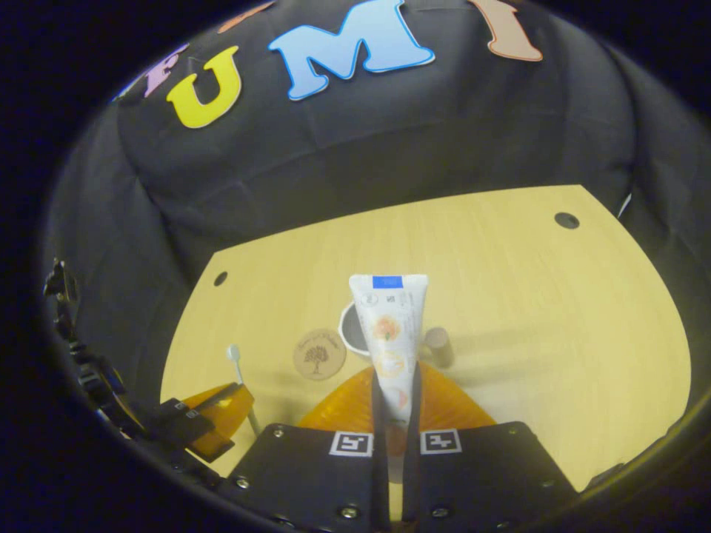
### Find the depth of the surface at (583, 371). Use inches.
6.6 inches

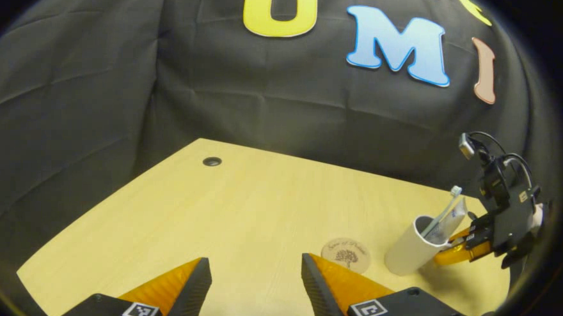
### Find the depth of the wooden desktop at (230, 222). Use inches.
14.7 inches

